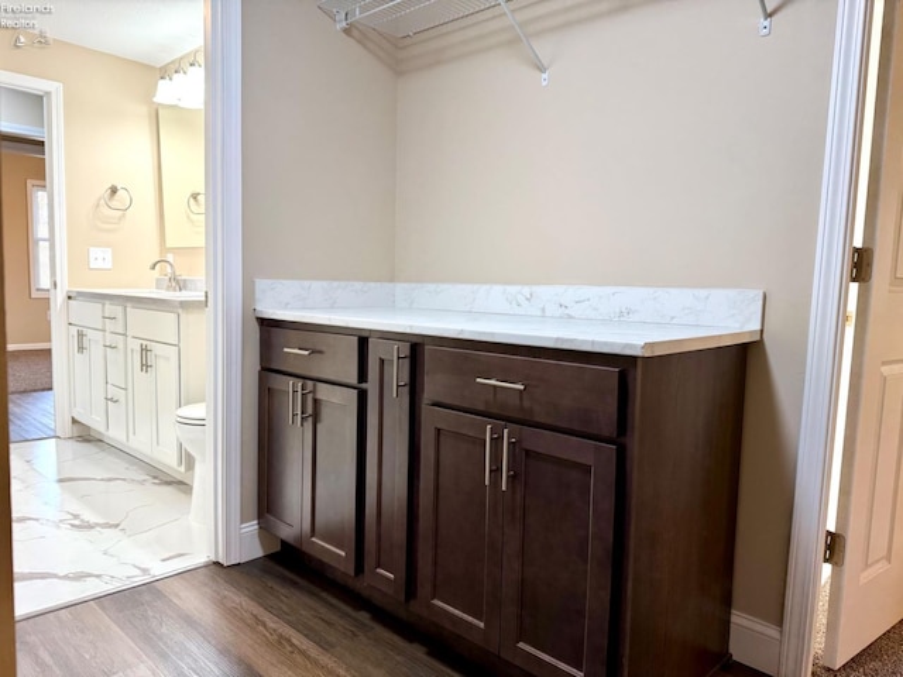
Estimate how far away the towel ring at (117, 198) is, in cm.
387.7
